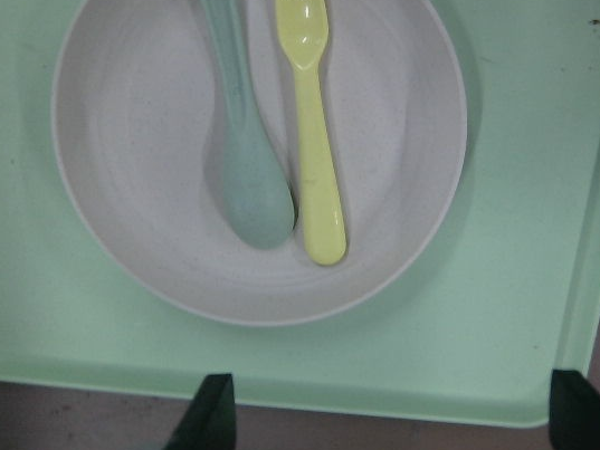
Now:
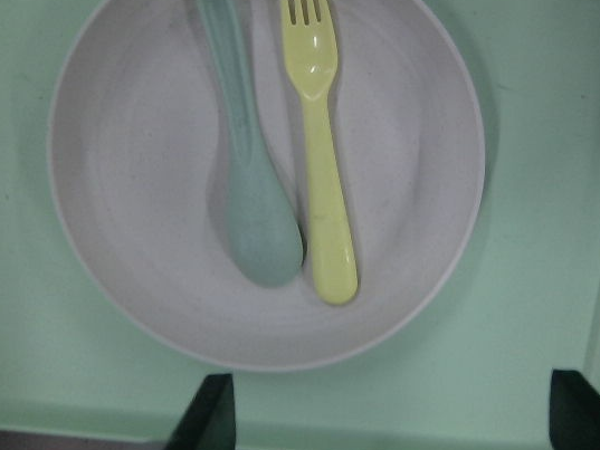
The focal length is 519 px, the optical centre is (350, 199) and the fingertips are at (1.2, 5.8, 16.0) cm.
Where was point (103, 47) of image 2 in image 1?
[104, 17]
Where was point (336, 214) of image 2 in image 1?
[326, 179]
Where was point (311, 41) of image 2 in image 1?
[303, 13]
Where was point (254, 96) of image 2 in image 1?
[248, 66]
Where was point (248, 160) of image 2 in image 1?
[242, 126]
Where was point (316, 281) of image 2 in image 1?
[307, 243]
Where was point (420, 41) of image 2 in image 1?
[406, 14]
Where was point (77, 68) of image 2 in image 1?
[80, 37]
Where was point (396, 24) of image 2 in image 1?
out of view
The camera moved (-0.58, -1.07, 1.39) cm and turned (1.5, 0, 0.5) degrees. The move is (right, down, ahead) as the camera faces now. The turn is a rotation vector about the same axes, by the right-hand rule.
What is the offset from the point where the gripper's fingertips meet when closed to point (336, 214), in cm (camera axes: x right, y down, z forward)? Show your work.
In image 1: (326, 179)
Lens distortion: small
With the camera's turn undone = (326, 179) rotated by (-1.5, 0, -0.5) degrees = (326, 193)
Shift in y = 193 - 214 = -21 px
Pixels from centre = 193 - 199 = -6 px
Depth = (focal length × move down - pixels from centre × move ahead) / shift = (519 × (-1.07) - (-6) × 1.39) / (-21) = (-555.33 - (-8.34)) / (-21) = -546.99 / (-21) = 26.0 cm
Right of the camera = (x - centre x) × depth / focal length = (336 - 350) × 26.0 / 519 = -0.7 cm
Down from the camera = (y - centre y) × depth / focal length = (214 - 199) × 26.0 / 519 = 0.8 cm
From the fingertips = (right, down, depth) - fingertips = (-0.7, 0.8, 26.0) - (1.2, 5.8, 16.0) = (-1.9, -5.0, 10.0) cm
Between the fingers? no
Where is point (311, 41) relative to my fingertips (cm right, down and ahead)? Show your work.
In image 1: (303, 13)
Lens distortion: small, but the parallax is too slight for a reliable depth
Depth by eye ≈ 24.3 cm
Right of the camera = (x - centre x) × depth / focal length = (311 - 350) × 24.3 / 519 = -1.8 cm
Down from the camera = (y - centre y) × depth / focal length = (41 - 199) × 24.3 / 519 = -7.4 cm
From the fingertips = (right, down, depth) - fingertips = (-1.8, -7.4, 24.3) - (1.2, 5.8, 16.0) = (-3.0, -13.2, 8.3) cm
Between the fingers? no
